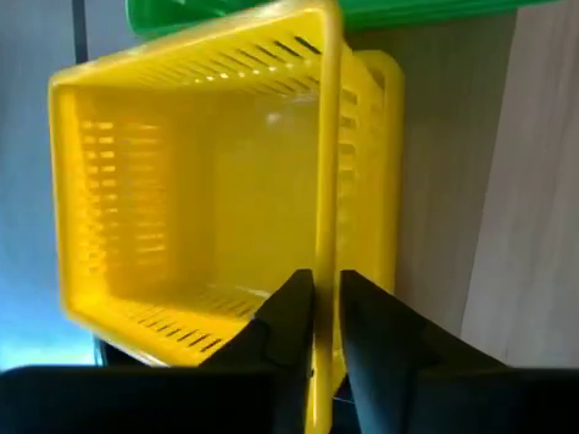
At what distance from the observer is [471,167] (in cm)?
30.7

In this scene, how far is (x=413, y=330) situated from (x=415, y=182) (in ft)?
0.91

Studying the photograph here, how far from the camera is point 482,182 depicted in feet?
1.00

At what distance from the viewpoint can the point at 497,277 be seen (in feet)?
1.03

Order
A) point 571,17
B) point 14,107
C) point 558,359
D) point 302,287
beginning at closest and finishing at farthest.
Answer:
point 302,287 → point 571,17 → point 558,359 → point 14,107

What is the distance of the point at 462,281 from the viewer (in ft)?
1.07

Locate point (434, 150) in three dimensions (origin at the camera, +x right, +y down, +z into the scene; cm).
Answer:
(11.7, -5.4, 31.7)

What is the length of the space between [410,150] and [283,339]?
28.8 cm

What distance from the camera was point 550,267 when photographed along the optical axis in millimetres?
295

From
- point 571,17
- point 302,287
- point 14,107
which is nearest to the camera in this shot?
point 302,287

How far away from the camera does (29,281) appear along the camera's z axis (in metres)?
2.10

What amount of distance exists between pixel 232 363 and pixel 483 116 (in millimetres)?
302

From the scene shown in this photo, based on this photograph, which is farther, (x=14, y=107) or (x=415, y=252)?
(x=14, y=107)

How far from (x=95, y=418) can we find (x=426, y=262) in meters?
0.33

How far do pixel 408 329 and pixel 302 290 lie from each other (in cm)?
2.7

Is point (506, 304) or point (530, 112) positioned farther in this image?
point (506, 304)

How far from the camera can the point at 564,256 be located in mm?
290

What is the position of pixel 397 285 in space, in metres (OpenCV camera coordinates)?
(0.097, 0.061, 0.350)

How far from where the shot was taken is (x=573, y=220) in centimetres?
28.3

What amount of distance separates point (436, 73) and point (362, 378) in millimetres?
286

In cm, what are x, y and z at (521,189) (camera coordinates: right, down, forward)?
(17.6, -2.1, 29.5)

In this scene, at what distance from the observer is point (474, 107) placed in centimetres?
29.9
